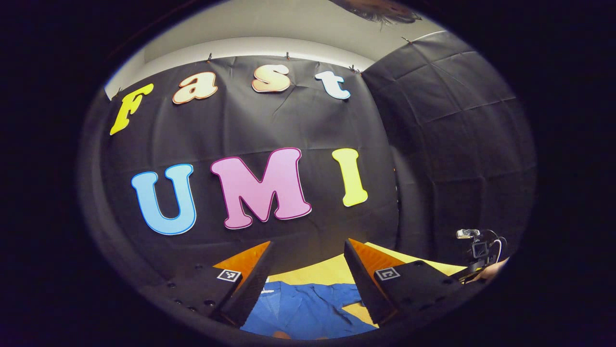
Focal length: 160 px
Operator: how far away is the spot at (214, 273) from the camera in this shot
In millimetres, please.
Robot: 62 mm
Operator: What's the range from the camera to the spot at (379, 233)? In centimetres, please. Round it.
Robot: 84 cm
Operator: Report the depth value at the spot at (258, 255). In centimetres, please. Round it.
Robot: 11 cm
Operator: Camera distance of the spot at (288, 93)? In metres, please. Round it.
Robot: 0.70 m
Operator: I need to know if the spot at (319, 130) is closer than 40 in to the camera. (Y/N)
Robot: Y
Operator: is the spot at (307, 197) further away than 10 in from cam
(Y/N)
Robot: Y
